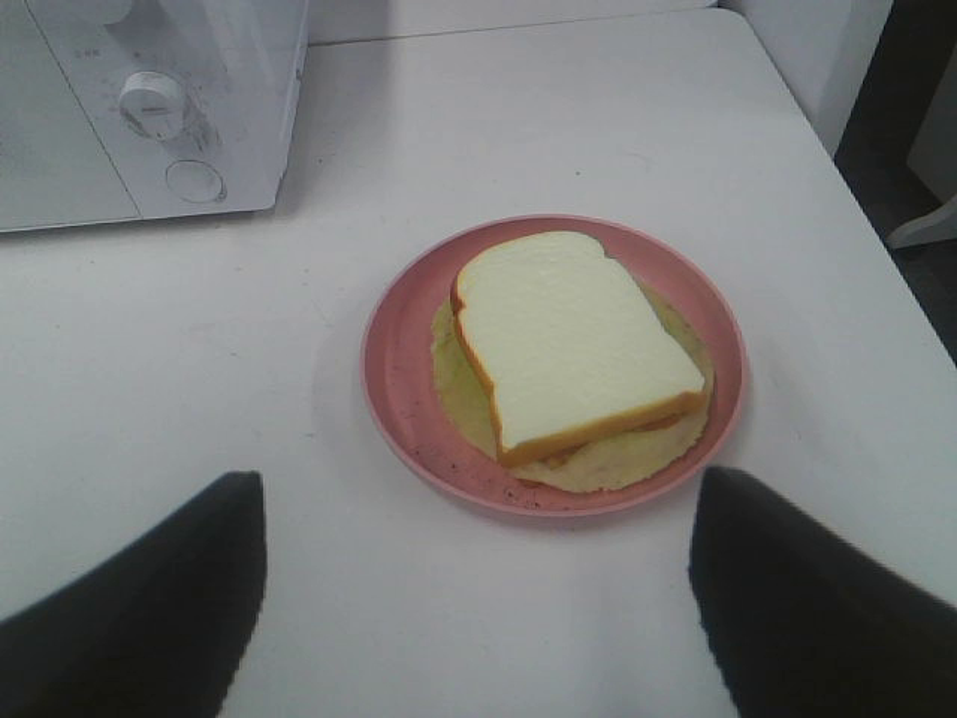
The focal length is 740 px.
**Question:** Give me the side offset to the round white knob seen at x=154, y=103, measured from the fingertips.
**Answer:** Something like 178 mm to the left.

**Question:** Give me the side offset to the pink plate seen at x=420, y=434, measured from the fingertips.
**Answer:** Something like 26 mm to the left.

**Question:** Teleop check — nudging the hand 400 mm forward, would it still be short of the pink plate? Write 1 for yes and 0 for no.
**Answer:** 0

**Question:** After going 200 mm forward, am I still short of the round white knob seen at x=154, y=103? Write 1 for yes and 0 for no.
**Answer:** 1

